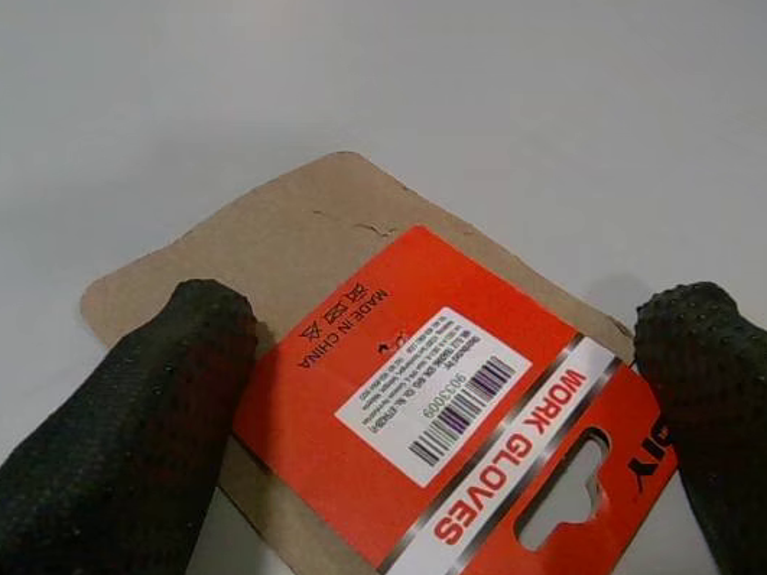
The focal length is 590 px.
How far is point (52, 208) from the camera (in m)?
0.130
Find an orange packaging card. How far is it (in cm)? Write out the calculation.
Position in the image: (422, 408)
Opposite edges: (328, 300), (609, 571)
Apparent span = √((609 − 328)² + (571 − 300)²) = 390 px
Actual span ≈ 6.6 cm
Depth = focal length × actual span ÷ apparent span = 590 × 6.6 ÷ 390 = 10.0 cm
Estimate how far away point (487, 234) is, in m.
0.132
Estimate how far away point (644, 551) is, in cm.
9.2
